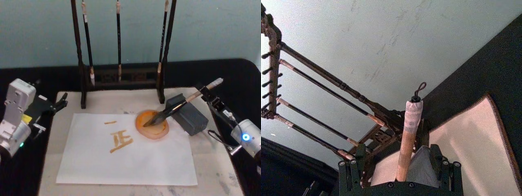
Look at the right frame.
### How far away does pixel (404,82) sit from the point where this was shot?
About 46.7 cm.

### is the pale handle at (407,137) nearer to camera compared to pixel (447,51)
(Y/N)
Y.

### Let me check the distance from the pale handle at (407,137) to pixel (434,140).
About 17.5 cm.

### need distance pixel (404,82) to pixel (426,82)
About 6.0 cm.

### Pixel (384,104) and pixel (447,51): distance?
About 26.4 cm.

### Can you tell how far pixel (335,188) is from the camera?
About 81.8 cm.

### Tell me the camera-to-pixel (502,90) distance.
About 23.8 cm.

